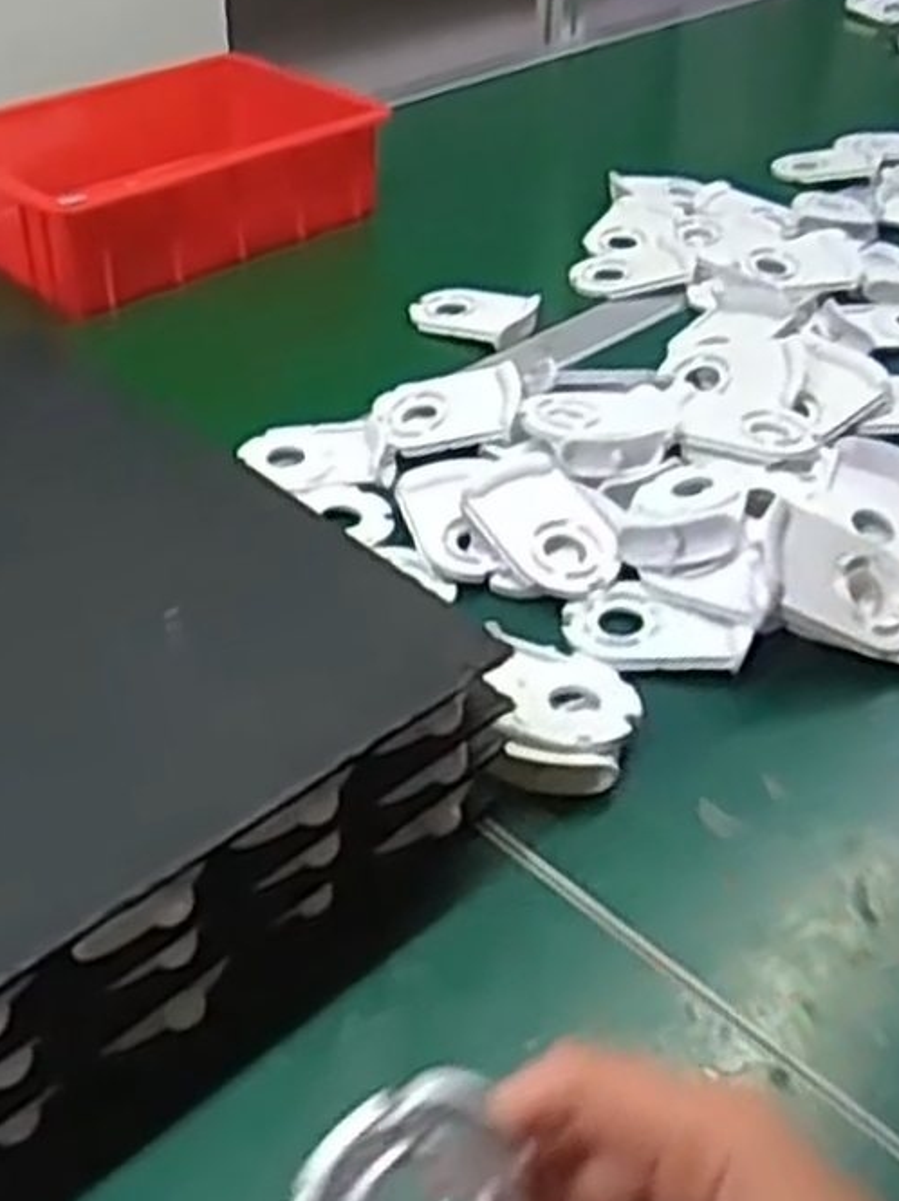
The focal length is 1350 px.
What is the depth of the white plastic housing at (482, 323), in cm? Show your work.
Opposite edges: (408, 312), (536, 325)
Physical size ≈ 8.6 cm
Size in pixels = √((536 − 408)² + (325 − 312)²) = 129 px
Depth = focal length × physical size / size in pixels = 1350 × 8.6 / 129 = 90.0 cm
